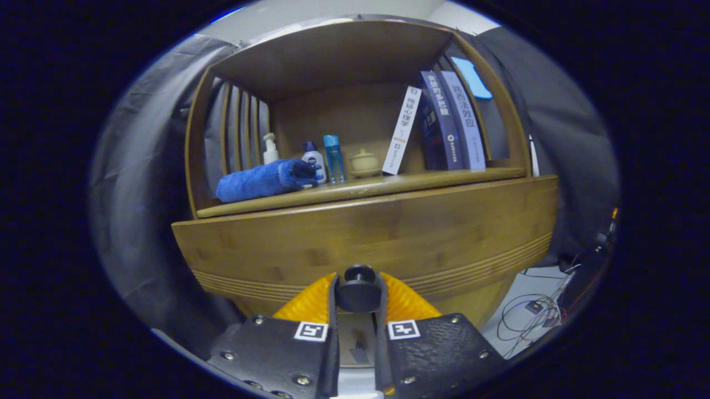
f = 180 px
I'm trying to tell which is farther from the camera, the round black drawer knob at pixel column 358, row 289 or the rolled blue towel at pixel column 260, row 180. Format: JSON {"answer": "rolled blue towel"}
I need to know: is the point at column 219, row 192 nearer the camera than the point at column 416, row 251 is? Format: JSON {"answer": false}
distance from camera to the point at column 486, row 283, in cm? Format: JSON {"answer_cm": 15.9}
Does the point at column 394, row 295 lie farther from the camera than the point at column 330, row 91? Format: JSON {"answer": false}
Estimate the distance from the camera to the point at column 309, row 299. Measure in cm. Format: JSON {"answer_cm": 9.8}
